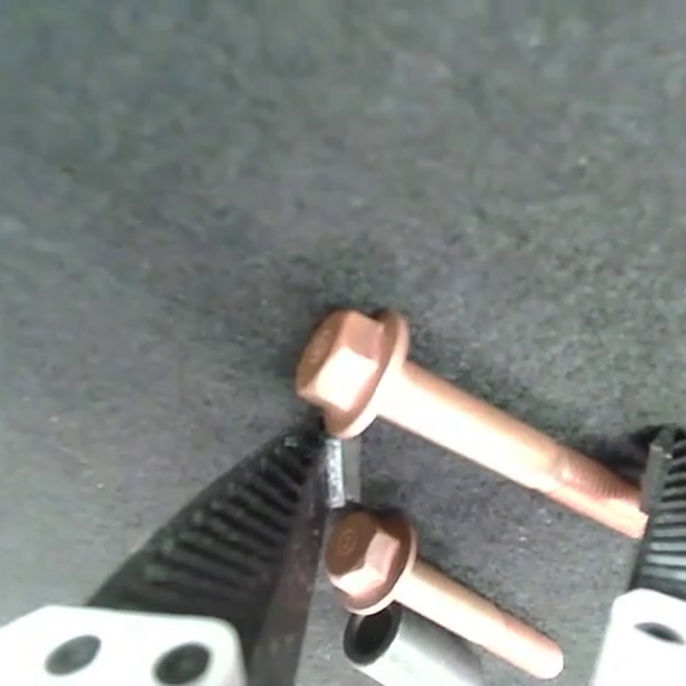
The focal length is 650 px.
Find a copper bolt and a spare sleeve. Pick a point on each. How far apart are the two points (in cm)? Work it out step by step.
Copper bolt: pixel (449, 416), depth ≈ 11.4 cm
Spare sleeve: pixel (393, 650), depth ≈ 15.3 cm
Gap in the image plane ≈ 6.1 cm
Depth gap = 15.3 - 11.4 = 3.9 cm
Distance = sqrt(gap in the image plane^2 + depth gap^2) = sqrt(6.1^2 + 3.9^2) = 7.2 cm
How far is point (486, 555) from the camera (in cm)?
15.1
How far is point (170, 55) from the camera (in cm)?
9.9
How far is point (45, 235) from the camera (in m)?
0.12
